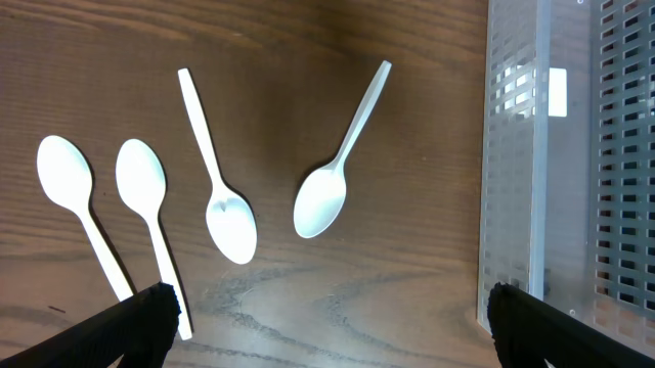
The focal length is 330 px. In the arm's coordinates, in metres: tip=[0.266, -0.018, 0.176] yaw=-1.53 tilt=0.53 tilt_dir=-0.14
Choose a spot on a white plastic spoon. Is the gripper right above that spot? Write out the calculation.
White plastic spoon: pixel (228, 216)
Going straight down, the gripper lands at: (305, 237)
Gap right in the image ≈ -0.064 m
Gap up in the image ≈ 0.017 m
Image right, in the arm's axes = (cos(yaw), sin(yaw)) = (cos(-1.53), sin(-1.53)) = (0.041, -0.999)
Image up, in the arm's axes = (-sin(yaw), cos(yaw)) = (0.999, 0.041)
Move = gap right × image right + gap up × image up = -0.064 × (0.041, -0.999) + 0.017 × (0.999, 0.041) = (0.014, 0.065) m
New position = tip + move = (0.266, -0.018) + (0.014, 0.065) = (0.280, 0.047) m
Distance to move = √(0.014² + 0.065²) = 0.066 m
Lined up (within 0.02 m)? 0.066 ≥ 0.02, so no
